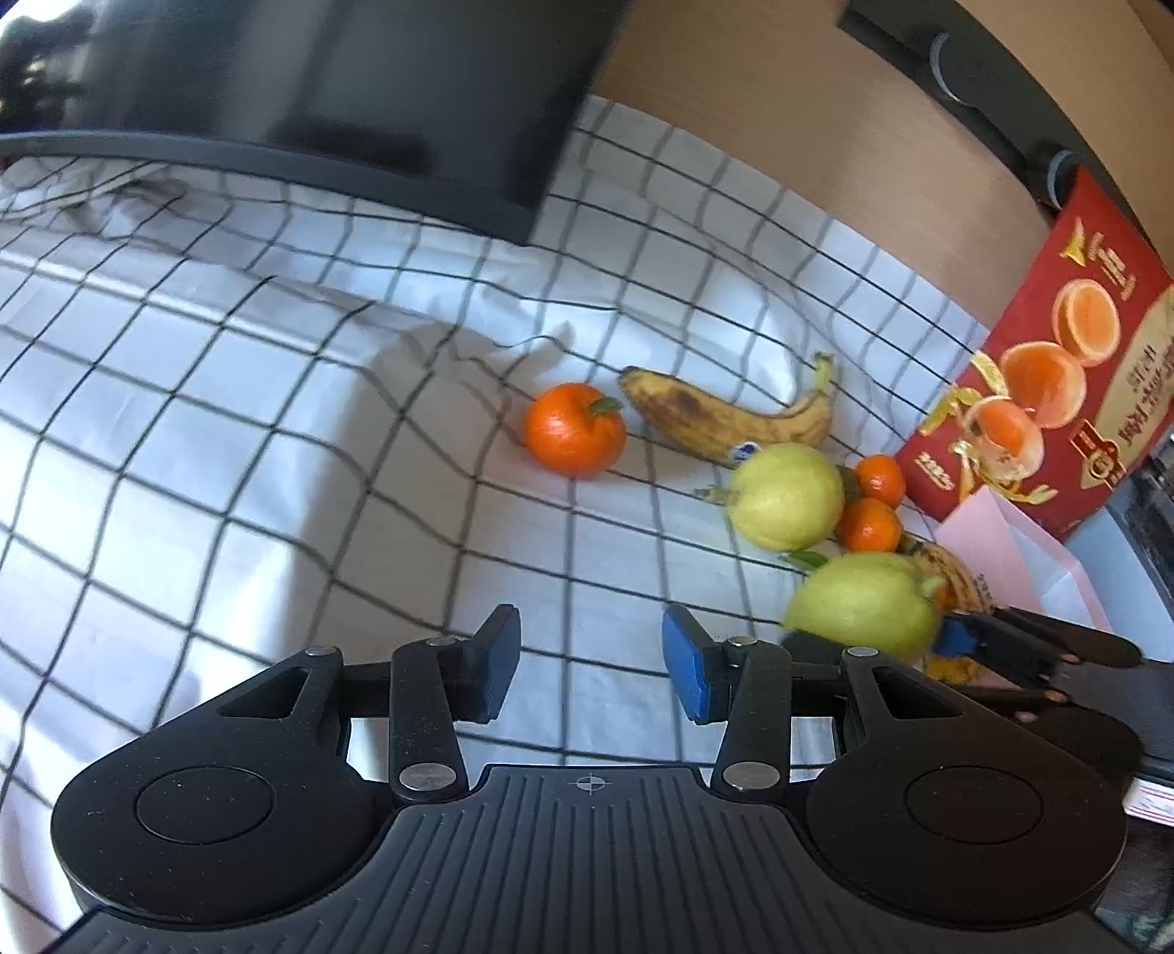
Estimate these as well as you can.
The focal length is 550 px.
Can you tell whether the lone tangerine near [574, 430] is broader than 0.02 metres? Yes.
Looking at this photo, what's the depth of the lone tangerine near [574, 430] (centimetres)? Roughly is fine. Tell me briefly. Looking through the camera, the lone tangerine near [574, 430] is about 25 centimetres away.
